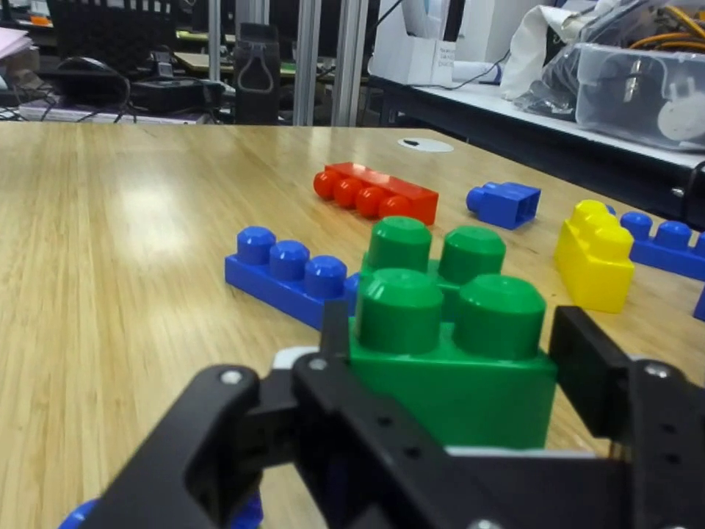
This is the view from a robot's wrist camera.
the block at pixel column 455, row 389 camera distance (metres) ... 0.16
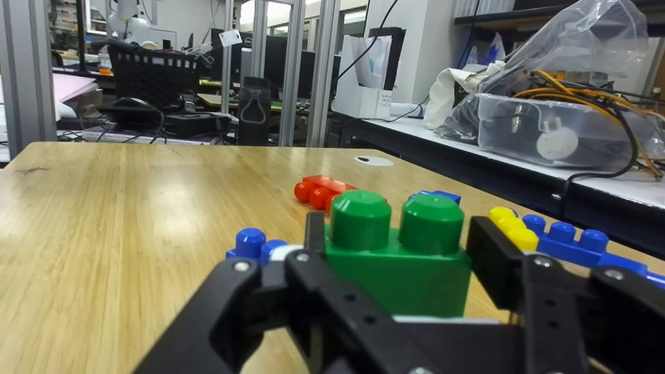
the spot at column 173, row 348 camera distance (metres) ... 0.08
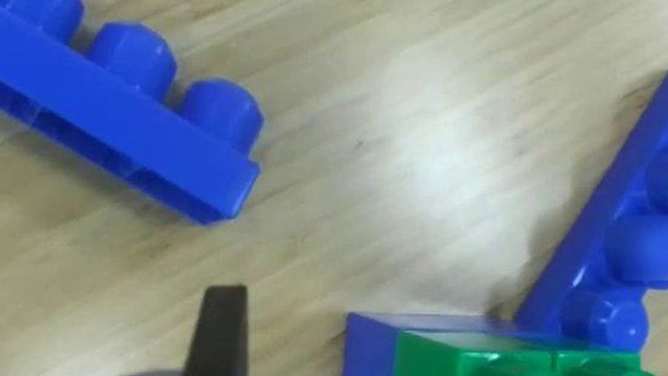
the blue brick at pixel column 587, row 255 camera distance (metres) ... 0.33
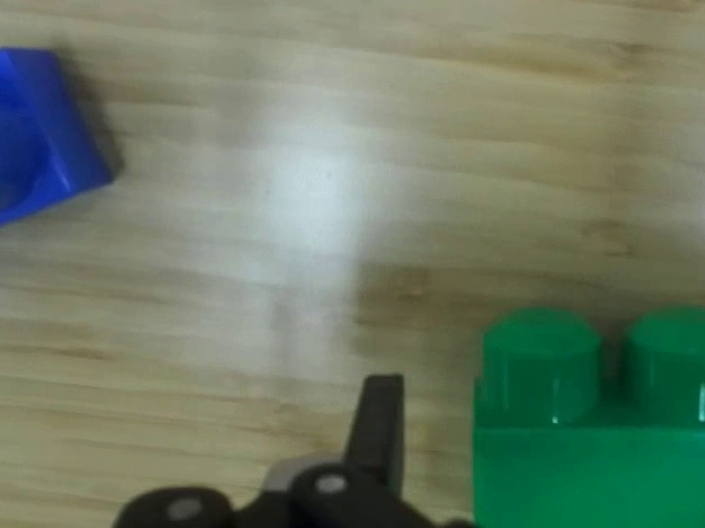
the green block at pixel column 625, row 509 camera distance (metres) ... 0.17
